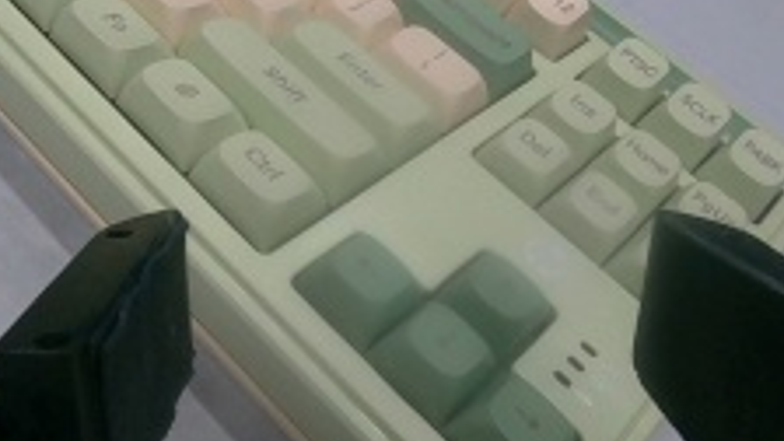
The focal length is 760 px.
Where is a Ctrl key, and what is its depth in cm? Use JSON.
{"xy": [260, 190], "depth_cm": 14.3}
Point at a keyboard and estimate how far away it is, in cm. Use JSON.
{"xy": [278, 50], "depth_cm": 17.4}
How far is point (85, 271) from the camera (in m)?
0.082
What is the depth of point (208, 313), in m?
0.144
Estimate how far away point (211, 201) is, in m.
0.148
